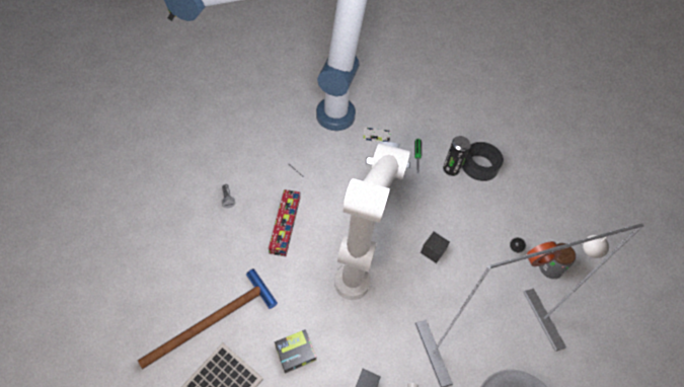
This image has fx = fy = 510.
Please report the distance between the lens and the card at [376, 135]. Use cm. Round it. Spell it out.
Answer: One hundred sixty-three centimetres
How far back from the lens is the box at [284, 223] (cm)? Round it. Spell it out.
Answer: One hundred thirty-nine centimetres
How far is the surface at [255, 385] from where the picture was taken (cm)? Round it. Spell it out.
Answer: One hundred eighteen centimetres
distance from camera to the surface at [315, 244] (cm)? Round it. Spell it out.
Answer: One hundred forty centimetres
